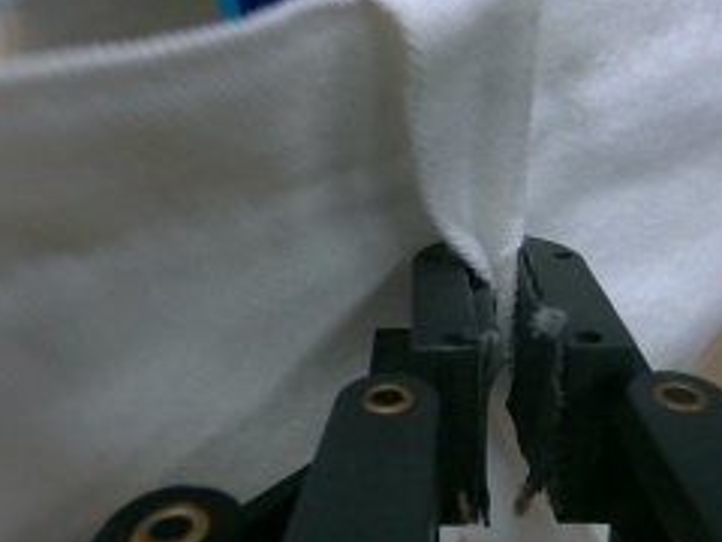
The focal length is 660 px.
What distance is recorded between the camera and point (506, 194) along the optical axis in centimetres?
9.8

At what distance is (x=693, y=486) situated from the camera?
54 millimetres

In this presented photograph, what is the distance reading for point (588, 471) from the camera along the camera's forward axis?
0.253ft

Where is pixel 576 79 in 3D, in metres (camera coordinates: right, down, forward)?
(0.043, -0.039, 0.126)

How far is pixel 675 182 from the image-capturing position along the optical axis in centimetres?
13.9

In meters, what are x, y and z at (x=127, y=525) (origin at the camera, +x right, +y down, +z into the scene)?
(-0.021, 0.023, 0.062)

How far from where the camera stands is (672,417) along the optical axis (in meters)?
0.06

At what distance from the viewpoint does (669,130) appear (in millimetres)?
135

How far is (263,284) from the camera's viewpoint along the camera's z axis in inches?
3.84

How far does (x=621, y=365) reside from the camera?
0.242 ft

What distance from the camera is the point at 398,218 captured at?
9.9 cm

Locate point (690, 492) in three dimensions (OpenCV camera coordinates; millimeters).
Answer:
(28, 19, 53)
